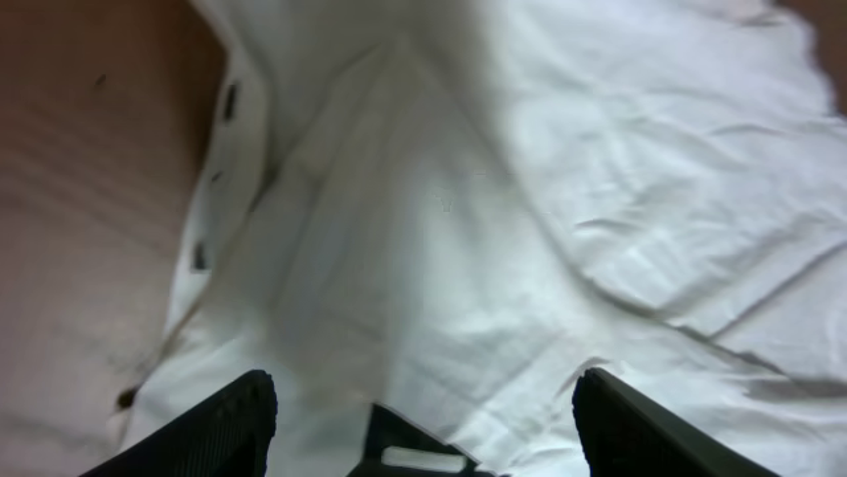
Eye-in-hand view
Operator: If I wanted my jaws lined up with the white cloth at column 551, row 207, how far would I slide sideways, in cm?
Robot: right 7 cm
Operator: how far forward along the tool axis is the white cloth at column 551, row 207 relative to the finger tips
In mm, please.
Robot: 137 mm
